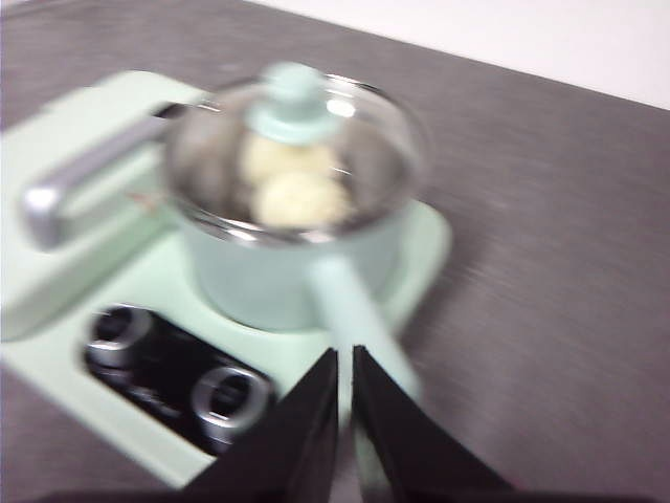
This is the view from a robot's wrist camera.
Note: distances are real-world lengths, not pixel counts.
Say how far the spot at pixel <20, 36> is from the spot at pixel <68, 65>. A rough figure will do. 0.15 m or so.
Which has the larger depth value, the spot at pixel <307, 353> or the spot at pixel <68, 65>? The more distant is the spot at pixel <68, 65>.
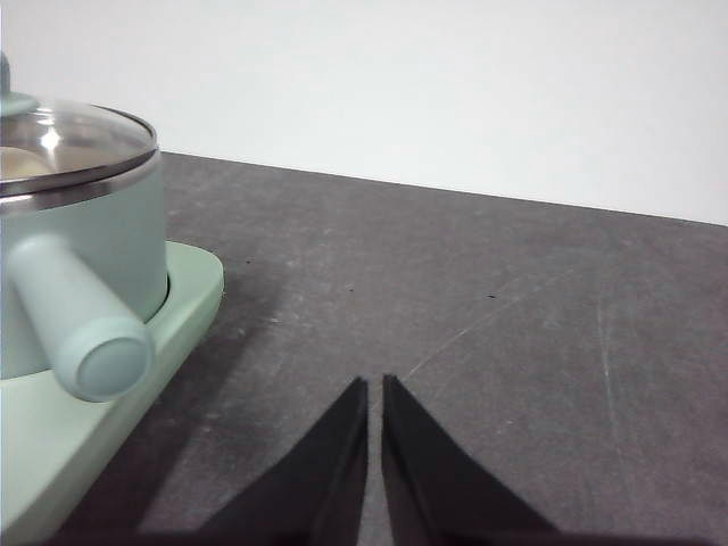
Say how far the spot at pixel <182, 122> is from the spot at pixel <211, 140>. A rough figure will do. 0.05 m or so.
Which has the larger depth value, the spot at pixel <211, 140> or the spot at pixel <238, 329>? The more distant is the spot at pixel <211, 140>.
